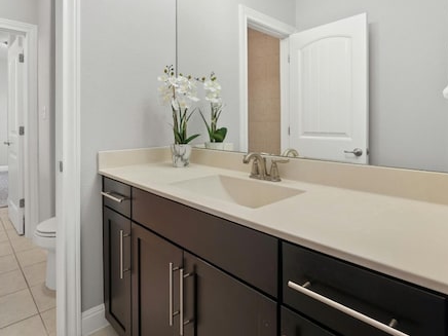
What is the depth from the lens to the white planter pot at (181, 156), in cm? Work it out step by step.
Edge pixels: (181, 143), (181, 166)
True size across the view ≈ 13.2 cm
Size in the image = 166 - 143 = 23 px
Focal length ≈ 290 px
Depth = focal length * true size / size in the image = 290 * 13.2 / 23 = 166.4 cm
